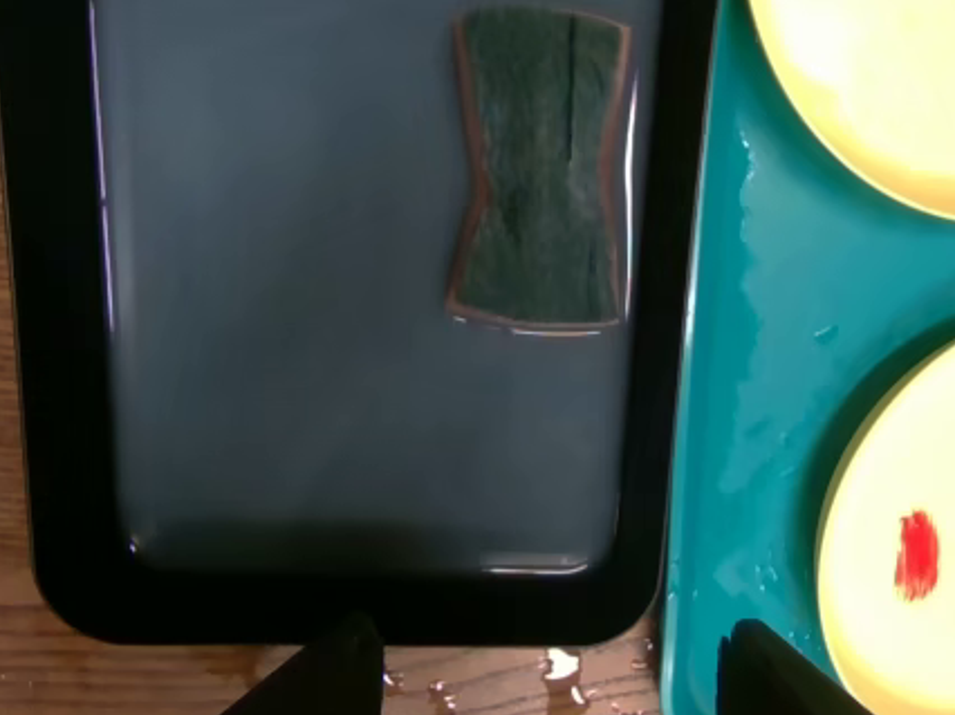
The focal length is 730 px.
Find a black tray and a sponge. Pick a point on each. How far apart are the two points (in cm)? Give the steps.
Black tray: at (41, 328), depth ≈ 20.2 cm
Sponge: at (541, 173), depth ≈ 21.5 cm
Gap in the image plane ≈ 14.7 cm
Depth gap = 21.5 - 20.2 = 1.3 cm
Straight-line distance = √(gap in the image plane² + depth gap²) = √(14.7² + 1.3²) = 14.8 cm
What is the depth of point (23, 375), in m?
0.196
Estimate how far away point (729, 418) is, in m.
0.263
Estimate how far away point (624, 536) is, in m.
0.261
